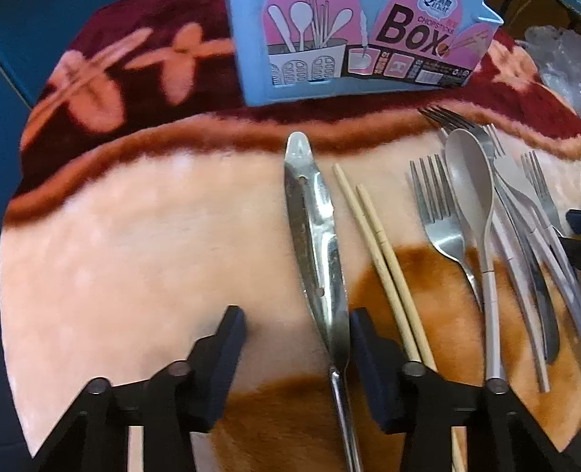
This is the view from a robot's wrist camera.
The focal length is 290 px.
Of pixel (325, 78) and pixel (506, 318), the more distant from the viewpoint is pixel (325, 78).
The distance between the camera and pixel (138, 127) comes out to 0.177 m.
In the comparison between pixel (192, 99) and pixel (383, 36), the closer to the camera is pixel (383, 36).
From the lens, pixel (229, 379) is about 0.087 m away.
